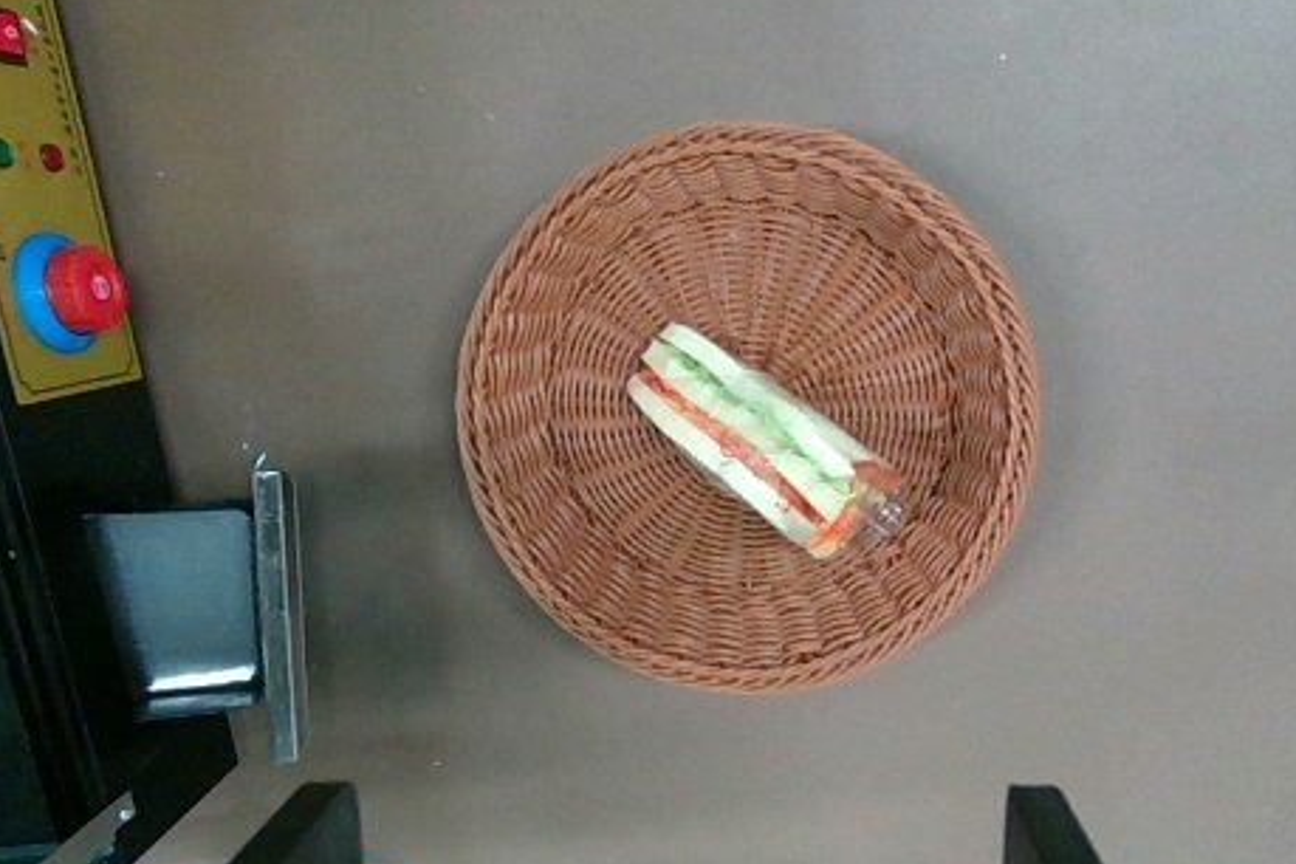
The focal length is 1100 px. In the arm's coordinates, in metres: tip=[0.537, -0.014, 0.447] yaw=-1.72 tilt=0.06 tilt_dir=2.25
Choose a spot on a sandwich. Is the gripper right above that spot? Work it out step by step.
Sandwich: pixel (760, 439)
Where the gripper would land: (770, 407)
Error right in the picture: about -0.004 m
Error up in the picture: about -0.014 m
Picture right, in the arm's axes = (cos(yaw), sin(yaw)) = (cos(-1.72), sin(-1.72)) = (-0.149, -0.989)
Picture up, in the arm's axes = (-sin(yaw), cos(yaw)) = (0.989, -0.149)
Move = error right * picture right + error up * picture up = -0.004 * (-0.149, -0.989) + (-0.014) * (0.989, -0.149) = (-0.013, 0.006) m
Target = tip + move = (0.537, -0.014) + (-0.013, 0.006) = (0.524, -0.008) m
Length of the move = sqrt((-0.013)^2 + 0.006^2) = 0.014 m
Lined up (within 0.02 m)? 0.014 < 0.02, so yes
